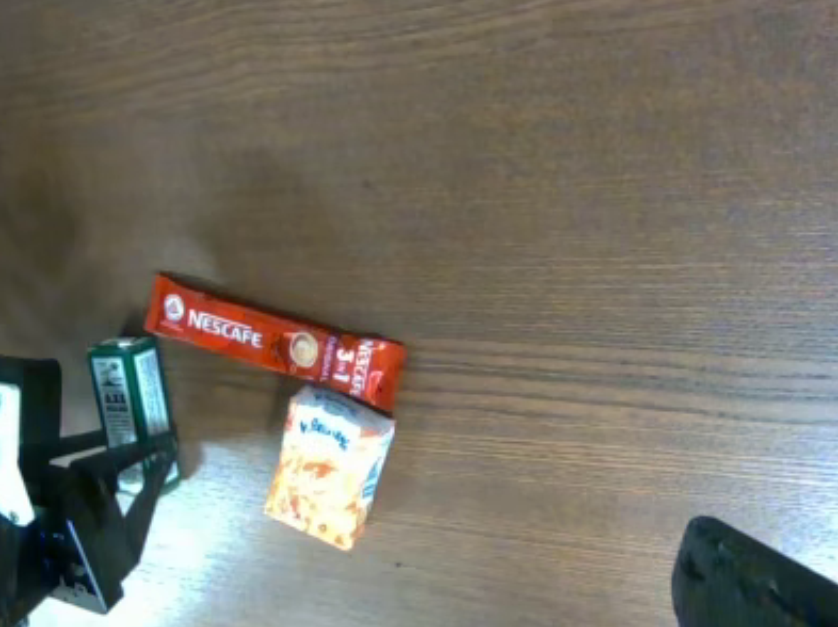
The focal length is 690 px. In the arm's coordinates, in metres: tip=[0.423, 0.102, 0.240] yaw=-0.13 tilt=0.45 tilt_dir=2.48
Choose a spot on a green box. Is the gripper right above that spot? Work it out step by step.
Green box: at (122, 359)
Going straight down, the gripper lands at: (552, 272)
Offset right in the image ≈ -0.227 m
Offset up in the image ≈ -0.061 m
Image right, in the arm's axes = (cos(yaw), sin(yaw)) = (cos(-0.13), sin(-0.13)) = (0.992, -0.130)
Image up, in the arm's axes = (-sin(yaw), cos(yaw)) = (0.130, 0.992)
Move = offset right · image right + offset up · image up = -0.227 · (0.992, -0.130) + (-0.061) · (0.130, 0.992) = (-0.233, -0.031) m
Goal = tip + move = (0.423, 0.102) + (-0.233, -0.031) = (0.190, 0.071) m
Distance to move = √((-0.233)² + (-0.031)²) = 0.235 m
Lined up (within 0.02 m)? 0.235 ≥ 0.02, so no
